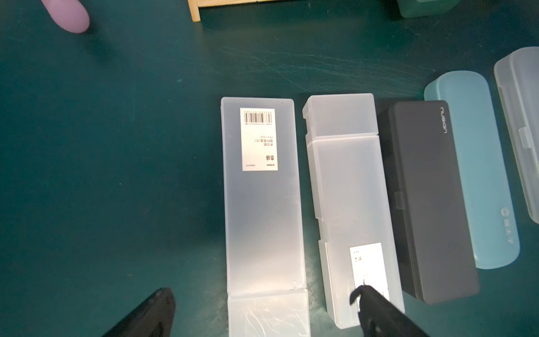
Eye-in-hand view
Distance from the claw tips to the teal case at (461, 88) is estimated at two hundred ninety-eight millimetres.
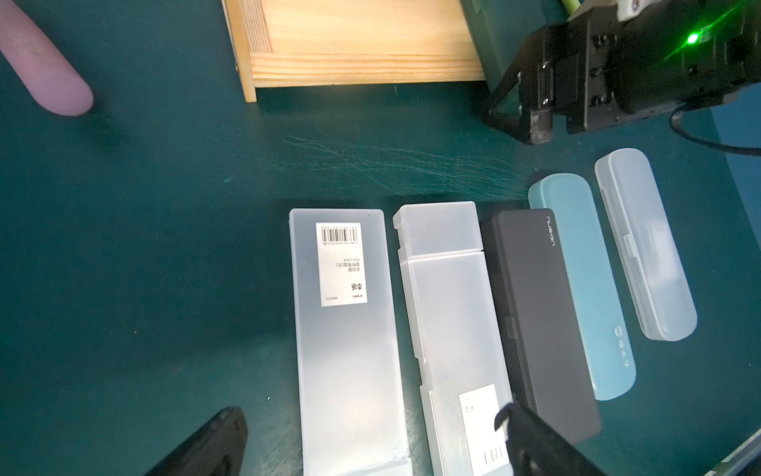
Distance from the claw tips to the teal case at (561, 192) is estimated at two hundred eighty-one millimetres.
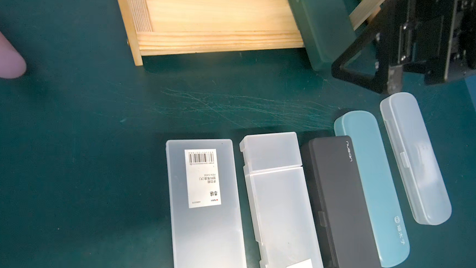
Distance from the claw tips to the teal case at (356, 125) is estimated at two hundred seventy-three millimetres.
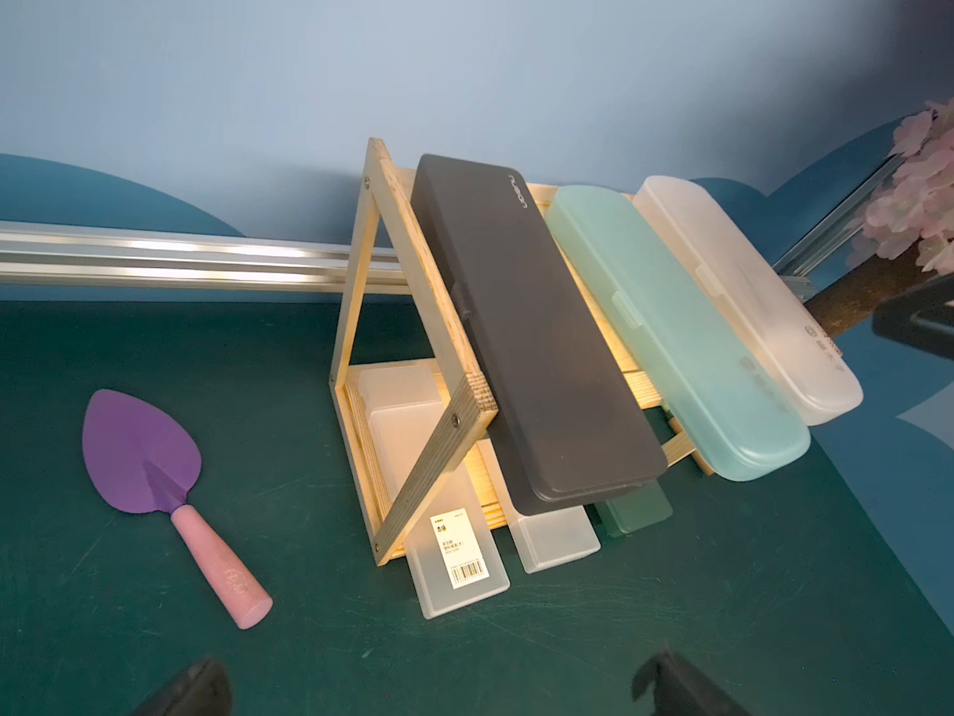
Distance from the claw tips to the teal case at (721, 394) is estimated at two hundred eight millimetres.
